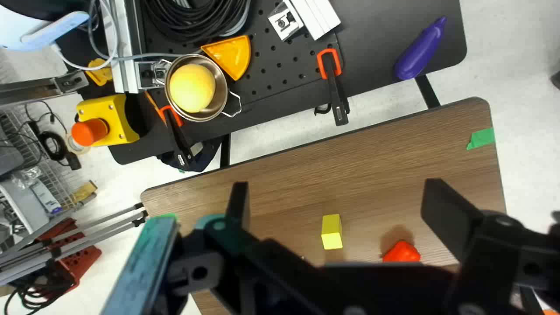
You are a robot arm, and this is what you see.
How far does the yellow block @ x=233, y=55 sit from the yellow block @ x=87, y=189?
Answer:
145.2 centimetres.
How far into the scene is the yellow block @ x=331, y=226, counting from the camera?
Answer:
54.8 centimetres.
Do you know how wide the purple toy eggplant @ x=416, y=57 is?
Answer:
3.2 centimetres.
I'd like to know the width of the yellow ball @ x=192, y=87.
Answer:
6.3 centimetres.
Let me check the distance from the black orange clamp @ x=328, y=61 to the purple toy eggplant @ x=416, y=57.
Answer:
11.5 centimetres.
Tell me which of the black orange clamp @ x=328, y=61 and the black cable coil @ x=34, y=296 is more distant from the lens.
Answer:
The black cable coil.
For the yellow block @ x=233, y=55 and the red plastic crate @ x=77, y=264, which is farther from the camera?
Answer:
The red plastic crate.
